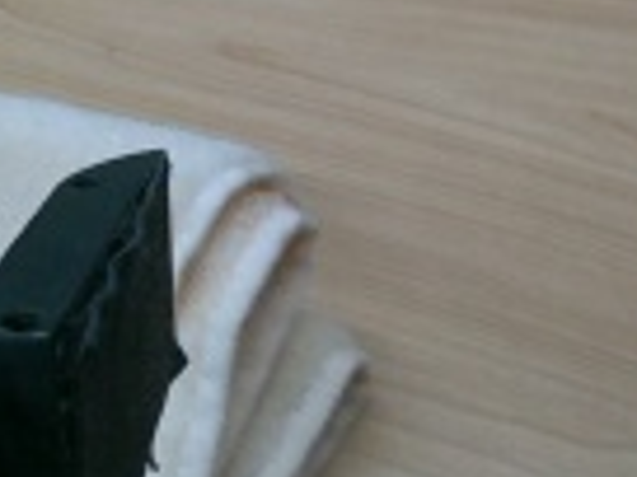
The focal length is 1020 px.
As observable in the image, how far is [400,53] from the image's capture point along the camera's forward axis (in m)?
0.303

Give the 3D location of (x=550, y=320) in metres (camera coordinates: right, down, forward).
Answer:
(0.054, 0.019, 0.236)

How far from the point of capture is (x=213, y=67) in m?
0.310

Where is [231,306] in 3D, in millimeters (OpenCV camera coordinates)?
(-16, 12, 190)

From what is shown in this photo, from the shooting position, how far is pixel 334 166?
0.277 meters

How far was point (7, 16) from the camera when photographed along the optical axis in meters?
0.342

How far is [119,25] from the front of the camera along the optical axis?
0.331 metres

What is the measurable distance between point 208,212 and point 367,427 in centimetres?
6.5

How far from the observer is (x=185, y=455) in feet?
0.605

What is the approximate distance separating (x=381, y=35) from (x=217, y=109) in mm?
56

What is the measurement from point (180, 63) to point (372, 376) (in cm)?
12.9

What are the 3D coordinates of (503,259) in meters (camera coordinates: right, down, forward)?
(0.045, 0.005, 0.249)

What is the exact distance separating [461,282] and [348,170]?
49mm

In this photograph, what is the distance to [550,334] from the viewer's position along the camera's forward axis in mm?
234

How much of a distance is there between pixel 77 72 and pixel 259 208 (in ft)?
0.464

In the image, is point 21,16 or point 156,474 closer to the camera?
point 156,474

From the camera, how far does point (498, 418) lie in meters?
0.223

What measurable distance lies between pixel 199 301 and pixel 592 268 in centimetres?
10.2

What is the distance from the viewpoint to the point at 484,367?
0.231m
